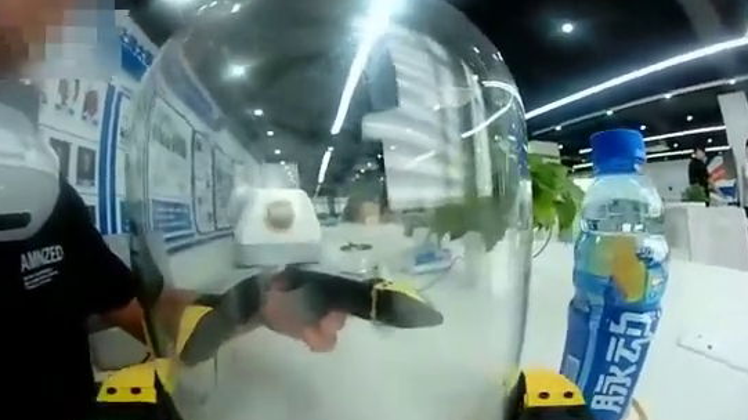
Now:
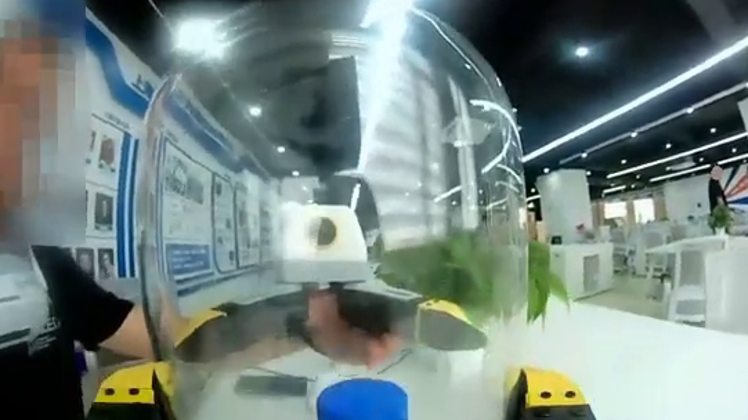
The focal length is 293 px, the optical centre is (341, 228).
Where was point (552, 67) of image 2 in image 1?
[536, 43]
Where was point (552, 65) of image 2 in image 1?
[537, 42]
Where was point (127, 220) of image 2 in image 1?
[109, 174]
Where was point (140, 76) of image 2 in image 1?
[126, 28]
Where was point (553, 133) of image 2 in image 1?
[528, 105]
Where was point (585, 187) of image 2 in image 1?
[558, 161]
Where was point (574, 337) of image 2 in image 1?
hidden
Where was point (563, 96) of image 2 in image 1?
[544, 71]
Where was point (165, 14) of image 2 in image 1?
out of view
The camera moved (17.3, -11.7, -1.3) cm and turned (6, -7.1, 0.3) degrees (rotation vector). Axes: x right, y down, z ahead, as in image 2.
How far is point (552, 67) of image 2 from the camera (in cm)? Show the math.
Same point in image 1: (536, 43)
Lens distortion: too large to triangulate
Depth ≈ 206.9 cm
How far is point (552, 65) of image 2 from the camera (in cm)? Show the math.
Same point in image 1: (537, 42)
Lens distortion: too large to triangulate
Depth ≈ 205.2 cm
